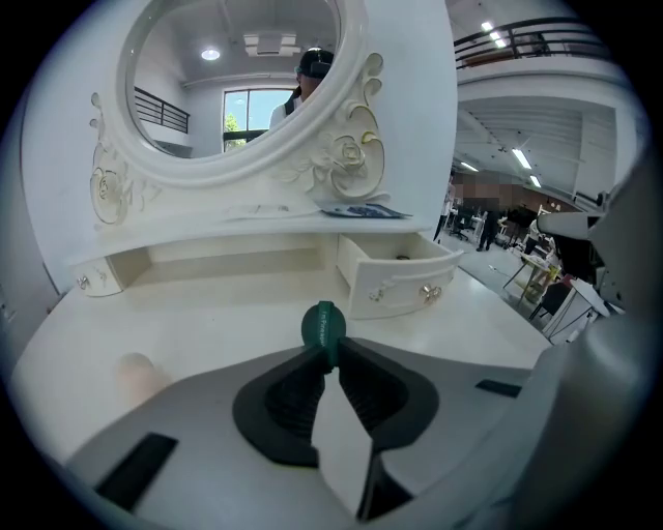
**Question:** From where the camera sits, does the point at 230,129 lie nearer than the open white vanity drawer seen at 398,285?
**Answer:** no

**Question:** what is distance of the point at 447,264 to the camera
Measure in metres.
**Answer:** approximately 0.162 metres

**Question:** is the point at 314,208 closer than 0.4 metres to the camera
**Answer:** yes

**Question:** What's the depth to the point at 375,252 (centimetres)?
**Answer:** approximately 25.7 centimetres

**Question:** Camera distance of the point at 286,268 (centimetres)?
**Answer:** approximately 25.6 centimetres

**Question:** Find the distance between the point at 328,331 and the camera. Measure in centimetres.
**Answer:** approximately 11.2 centimetres

